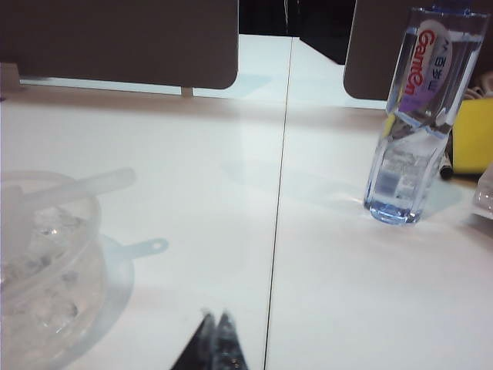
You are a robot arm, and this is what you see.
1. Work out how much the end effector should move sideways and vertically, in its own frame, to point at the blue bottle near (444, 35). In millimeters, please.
156 millimeters to the right / 37 millimeters up
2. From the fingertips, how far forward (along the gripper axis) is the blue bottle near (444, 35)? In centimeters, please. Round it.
24 centimeters
